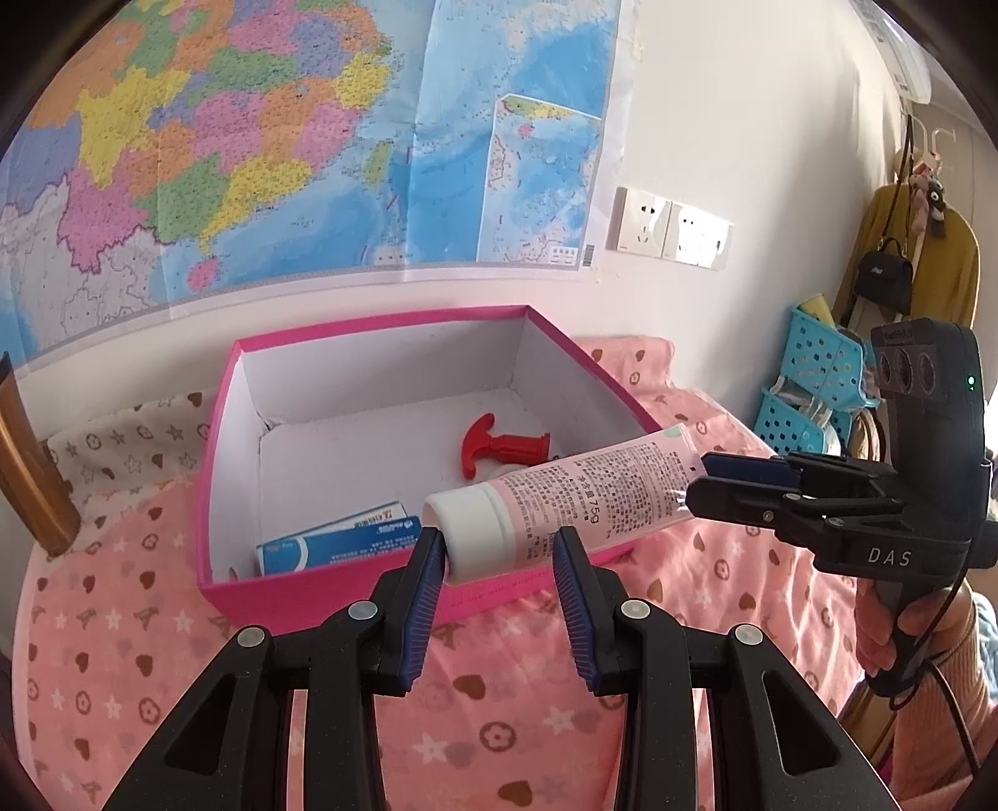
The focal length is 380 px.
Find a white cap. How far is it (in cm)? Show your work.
Location: (476, 533)
Endpoints: (457, 489), (479, 579)
Size in pixels = sqrt((479 - 457)^2 + (579 - 489)^2) = 93 px
Real size: about 3.0 cm
Depth = focal length * real size / size in pixels = 380 * 3.0 / 93 = 12.3 cm
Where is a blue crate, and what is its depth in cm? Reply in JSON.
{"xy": [823, 362], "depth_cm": 61.9}
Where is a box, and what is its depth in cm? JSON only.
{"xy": [344, 418], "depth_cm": 37.3}
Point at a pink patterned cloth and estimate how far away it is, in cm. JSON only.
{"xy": [500, 725], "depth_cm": 18.4}
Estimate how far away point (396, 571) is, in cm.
9.9
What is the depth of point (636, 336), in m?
0.51
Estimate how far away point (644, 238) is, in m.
0.42
